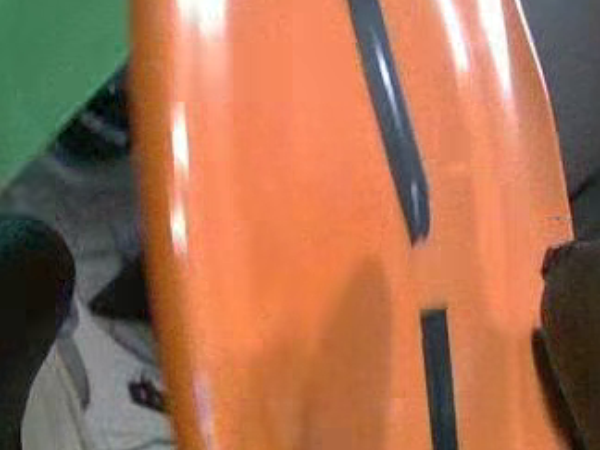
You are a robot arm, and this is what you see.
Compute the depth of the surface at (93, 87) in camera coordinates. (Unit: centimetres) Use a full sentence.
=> In camera coordinates, the surface at (93, 87) has a depth of 42.6 cm.
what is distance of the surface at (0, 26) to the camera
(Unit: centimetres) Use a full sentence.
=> The surface at (0, 26) lies at roughly 36.4 cm from the camera.
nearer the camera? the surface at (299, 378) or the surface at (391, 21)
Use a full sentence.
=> Looking at the surface at (299, 378) and the surface at (391, 21), the camera sits closer to the surface at (299, 378).
